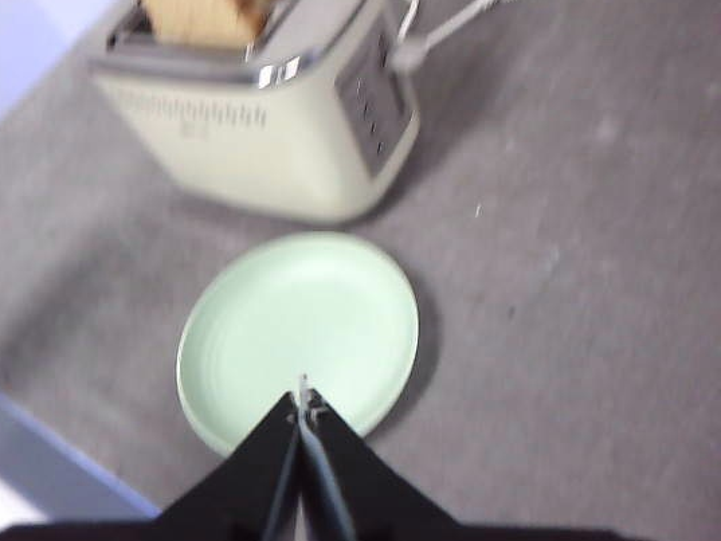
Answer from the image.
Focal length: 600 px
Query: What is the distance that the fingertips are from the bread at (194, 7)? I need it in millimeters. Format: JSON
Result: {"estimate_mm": 394}
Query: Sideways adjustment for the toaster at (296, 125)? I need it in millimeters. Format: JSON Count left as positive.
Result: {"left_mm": 3}
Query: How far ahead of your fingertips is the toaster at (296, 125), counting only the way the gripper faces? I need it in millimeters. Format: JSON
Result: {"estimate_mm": 326}
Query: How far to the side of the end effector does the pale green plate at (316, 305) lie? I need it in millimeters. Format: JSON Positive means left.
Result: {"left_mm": -13}
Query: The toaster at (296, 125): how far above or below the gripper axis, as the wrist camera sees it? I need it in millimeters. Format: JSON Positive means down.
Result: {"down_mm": -27}
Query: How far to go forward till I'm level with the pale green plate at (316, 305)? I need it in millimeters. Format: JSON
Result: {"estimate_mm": 348}
